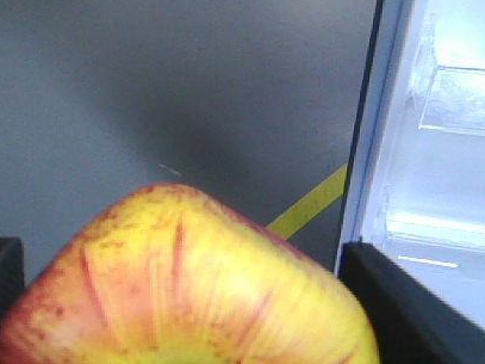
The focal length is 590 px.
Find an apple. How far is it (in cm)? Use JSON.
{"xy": [176, 321], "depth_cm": 8.5}
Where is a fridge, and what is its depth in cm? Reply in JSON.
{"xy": [456, 186], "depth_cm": 74.4}
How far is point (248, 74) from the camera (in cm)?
169.8
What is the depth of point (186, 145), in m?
1.529
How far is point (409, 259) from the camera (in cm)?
78.7
